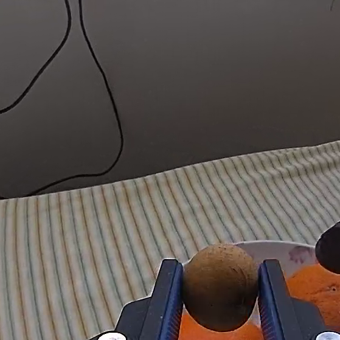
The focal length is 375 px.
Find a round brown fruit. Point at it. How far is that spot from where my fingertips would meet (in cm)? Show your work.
Where the fingertips would meet: at (221, 272), depth: about 13.1 cm
Round brown fruit: at (219, 288), depth: about 10.6 cm
Forward = object depth - fingertip depth = 10.6 - 13.1 = -2.5 cm
Right of the fingertips: about 0.0 cm
Down from the fingertips: about -0.2 cm
Total distance = sqrt(forward^2 + right^2 + down^2) = sqrt((-2.5)^2 + 0.0^2 + (-0.2)^2) = 2.5 cm
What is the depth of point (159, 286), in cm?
10.2
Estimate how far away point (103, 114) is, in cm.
48.2
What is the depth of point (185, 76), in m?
0.498
